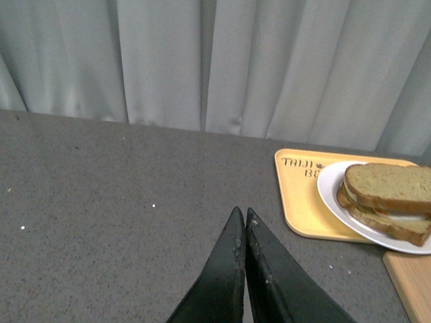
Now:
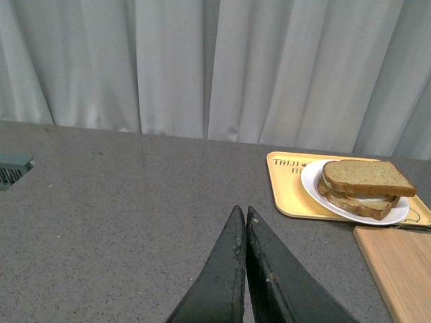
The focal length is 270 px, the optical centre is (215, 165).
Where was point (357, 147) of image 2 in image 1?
[381, 145]
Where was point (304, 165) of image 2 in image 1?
[319, 166]
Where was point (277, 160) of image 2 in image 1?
[286, 159]
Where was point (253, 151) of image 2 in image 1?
[258, 147]
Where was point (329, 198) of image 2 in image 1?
[352, 212]
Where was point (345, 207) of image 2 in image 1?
[372, 225]
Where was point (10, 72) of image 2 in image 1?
out of view
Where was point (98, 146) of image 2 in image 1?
[75, 138]
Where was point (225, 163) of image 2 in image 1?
[225, 163]
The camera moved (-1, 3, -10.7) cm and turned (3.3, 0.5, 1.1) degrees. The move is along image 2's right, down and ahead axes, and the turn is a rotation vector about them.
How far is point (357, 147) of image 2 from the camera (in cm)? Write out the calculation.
Same point in image 1: (381, 145)
Lens distortion: small
Corrected for the turn = (381, 145) rotated by (-3.3, -0.5, -1.1) degrees = (377, 158)
Disparity in x = 377 - 357 = 20 px
Pixels from centre = 377 - 215 = 162 px
Depth = (focal length * move right - pixels from centre * move ahead) / disparity = (270 * (-1) - 162 * (-10.7)) / 20 = (-270 - (-1733.4)) / 20 = 1463.4 / 20 = 73.2 cm
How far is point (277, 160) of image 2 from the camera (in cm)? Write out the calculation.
Same point in image 1: (286, 159)
Lens distortion: small
Corrected for the turn = (286, 159) rotated by (-3.3, -0.5, -1.1) degrees = (284, 173)
Disparity in y = 173 - 160 = 13 px
Pixels from centre = 173 - 165 = 8 px
Depth = (focal length * move down - pixels from centre * move ahead) / disparity = (270 * 3 - 8 * (-10.7)) / 13 = (810 - (-85.6)) / 13 = 895.6 / 13 = 68.9 cm
